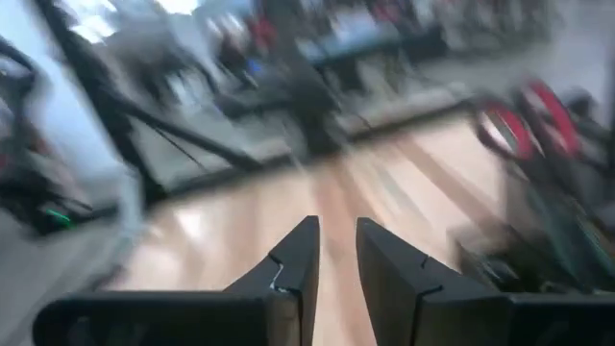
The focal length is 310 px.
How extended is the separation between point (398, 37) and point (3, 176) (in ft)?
3.646

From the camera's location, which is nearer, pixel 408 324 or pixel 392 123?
pixel 408 324

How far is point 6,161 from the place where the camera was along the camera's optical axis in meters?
0.585

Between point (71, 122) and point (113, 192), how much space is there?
0.543 ft

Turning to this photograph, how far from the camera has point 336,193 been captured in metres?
0.514

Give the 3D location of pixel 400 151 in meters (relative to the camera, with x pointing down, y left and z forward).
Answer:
(-0.044, -0.174, 0.587)

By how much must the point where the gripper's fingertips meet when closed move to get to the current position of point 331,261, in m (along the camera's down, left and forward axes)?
(0.086, -0.017, 0.266)

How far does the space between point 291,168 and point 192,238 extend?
0.239 m

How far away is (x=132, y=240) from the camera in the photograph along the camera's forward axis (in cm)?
55.6

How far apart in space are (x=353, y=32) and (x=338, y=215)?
0.827m

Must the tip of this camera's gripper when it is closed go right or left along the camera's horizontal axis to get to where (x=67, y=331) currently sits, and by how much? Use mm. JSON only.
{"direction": "left", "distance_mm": 39}

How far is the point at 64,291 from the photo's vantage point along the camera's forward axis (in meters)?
0.468

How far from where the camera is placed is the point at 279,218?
49.3 cm

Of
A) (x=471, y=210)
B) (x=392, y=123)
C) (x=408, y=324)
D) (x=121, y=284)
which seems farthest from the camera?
(x=392, y=123)

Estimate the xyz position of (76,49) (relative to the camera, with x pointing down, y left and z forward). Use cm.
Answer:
(-21.1, 39.1, 52.1)

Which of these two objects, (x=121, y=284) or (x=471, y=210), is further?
(x=121, y=284)

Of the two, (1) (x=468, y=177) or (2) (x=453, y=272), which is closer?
(2) (x=453, y=272)

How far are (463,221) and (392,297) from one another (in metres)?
0.347

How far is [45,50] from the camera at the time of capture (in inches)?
20.69

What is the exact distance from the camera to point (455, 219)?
0.381 m

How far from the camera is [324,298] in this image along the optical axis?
328 mm

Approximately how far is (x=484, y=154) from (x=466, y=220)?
0.177m

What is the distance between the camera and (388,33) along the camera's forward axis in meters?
1.069

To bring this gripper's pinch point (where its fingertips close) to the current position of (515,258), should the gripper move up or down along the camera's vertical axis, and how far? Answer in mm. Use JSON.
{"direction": "down", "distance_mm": 60}

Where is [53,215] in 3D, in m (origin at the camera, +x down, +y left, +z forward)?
(0.088, 0.541, 0.655)

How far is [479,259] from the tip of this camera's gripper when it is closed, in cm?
26.7

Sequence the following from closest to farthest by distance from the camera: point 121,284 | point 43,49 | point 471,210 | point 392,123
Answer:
1. point 471,210
2. point 121,284
3. point 43,49
4. point 392,123
